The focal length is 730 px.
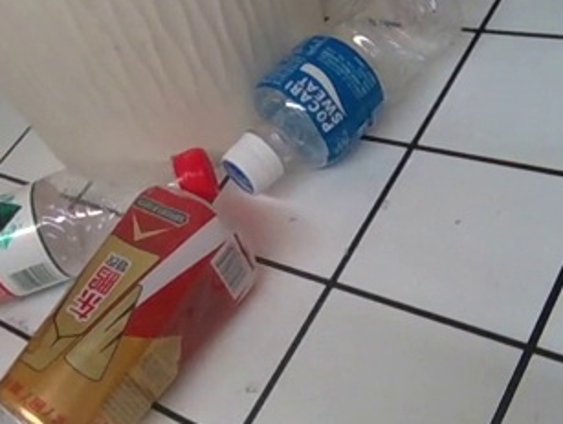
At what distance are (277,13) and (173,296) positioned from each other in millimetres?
185

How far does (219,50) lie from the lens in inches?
16.06

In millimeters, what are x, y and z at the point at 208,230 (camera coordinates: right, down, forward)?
(-36, 9, 352)

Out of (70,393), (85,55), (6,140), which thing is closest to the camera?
(70,393)

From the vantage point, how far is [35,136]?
0.550 m

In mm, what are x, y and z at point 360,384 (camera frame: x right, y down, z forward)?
(36, 81, 347)

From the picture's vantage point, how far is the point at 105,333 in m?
0.327

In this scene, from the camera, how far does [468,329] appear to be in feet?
1.154

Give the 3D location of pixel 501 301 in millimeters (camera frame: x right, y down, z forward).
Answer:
(101, 42, 356)

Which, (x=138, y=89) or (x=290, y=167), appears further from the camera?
(x=290, y=167)

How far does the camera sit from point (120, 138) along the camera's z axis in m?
0.436

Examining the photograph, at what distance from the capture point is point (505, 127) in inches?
16.69

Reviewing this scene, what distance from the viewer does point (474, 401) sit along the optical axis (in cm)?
32.9

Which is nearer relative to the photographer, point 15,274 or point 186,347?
point 186,347

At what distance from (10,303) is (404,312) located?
24.3 centimetres

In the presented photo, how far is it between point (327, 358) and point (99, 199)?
19.7 centimetres

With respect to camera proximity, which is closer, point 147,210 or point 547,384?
point 547,384

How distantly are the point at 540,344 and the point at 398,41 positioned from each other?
7.65 inches

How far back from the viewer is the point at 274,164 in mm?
406

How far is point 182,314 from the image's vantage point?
0.348m

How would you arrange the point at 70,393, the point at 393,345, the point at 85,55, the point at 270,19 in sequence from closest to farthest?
the point at 70,393, the point at 393,345, the point at 85,55, the point at 270,19

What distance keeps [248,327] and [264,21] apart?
175 millimetres

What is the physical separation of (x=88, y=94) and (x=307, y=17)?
0.490ft
